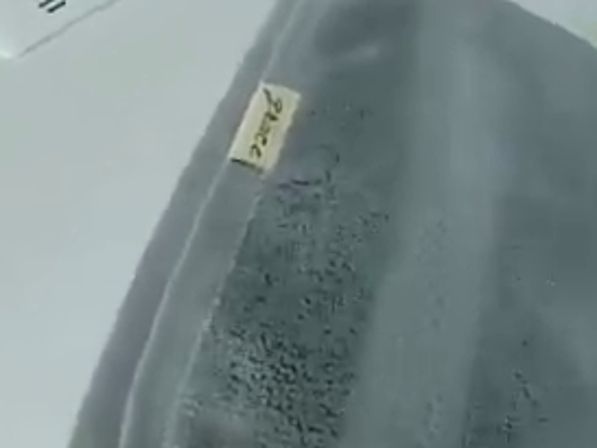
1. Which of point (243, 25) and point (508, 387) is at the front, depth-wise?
point (508, 387)
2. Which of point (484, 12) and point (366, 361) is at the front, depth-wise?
point (366, 361)
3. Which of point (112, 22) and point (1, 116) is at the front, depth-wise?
point (1, 116)
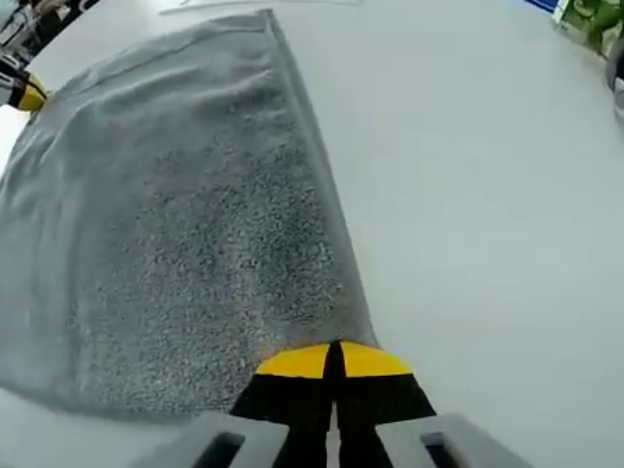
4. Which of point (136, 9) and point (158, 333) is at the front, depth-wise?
point (158, 333)
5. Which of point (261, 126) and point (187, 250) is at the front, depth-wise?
point (187, 250)
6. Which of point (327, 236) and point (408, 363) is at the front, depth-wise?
point (408, 363)
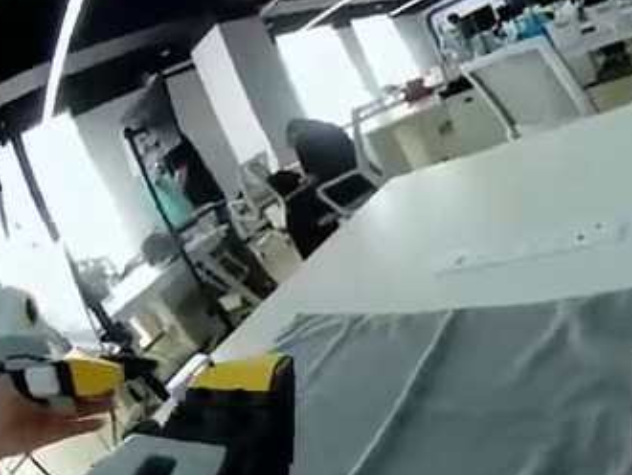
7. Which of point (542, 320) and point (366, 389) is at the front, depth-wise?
point (542, 320)
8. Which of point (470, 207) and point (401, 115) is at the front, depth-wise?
point (470, 207)
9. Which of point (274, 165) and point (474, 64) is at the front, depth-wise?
point (474, 64)
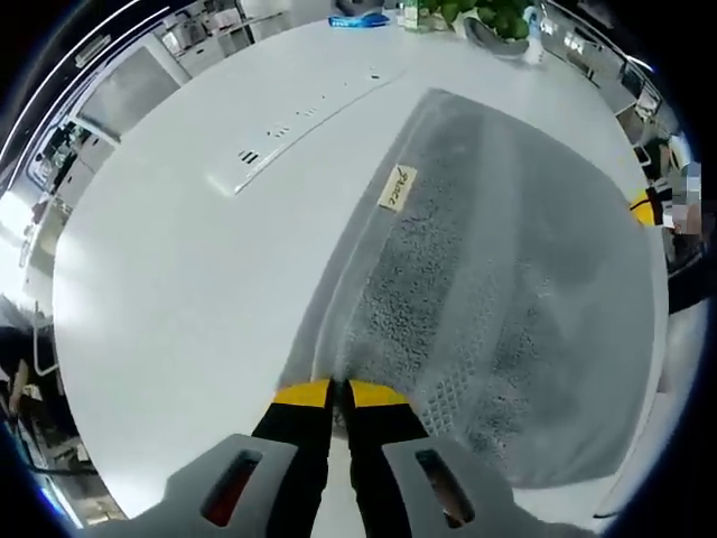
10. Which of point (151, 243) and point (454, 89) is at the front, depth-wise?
point (151, 243)
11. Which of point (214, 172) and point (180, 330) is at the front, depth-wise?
point (180, 330)
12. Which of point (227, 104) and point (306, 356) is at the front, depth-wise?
point (306, 356)
